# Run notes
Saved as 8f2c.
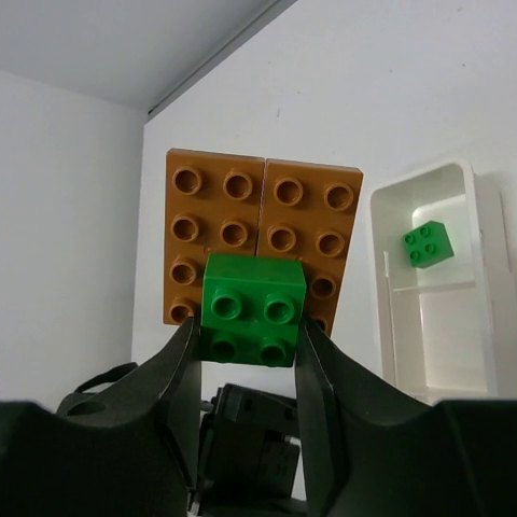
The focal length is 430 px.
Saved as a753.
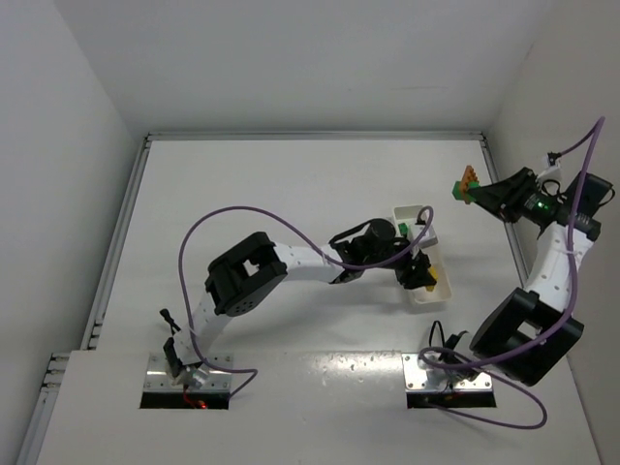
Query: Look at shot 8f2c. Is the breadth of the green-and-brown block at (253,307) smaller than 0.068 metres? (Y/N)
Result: Y
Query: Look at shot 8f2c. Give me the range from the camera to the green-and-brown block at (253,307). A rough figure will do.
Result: 0.13 metres
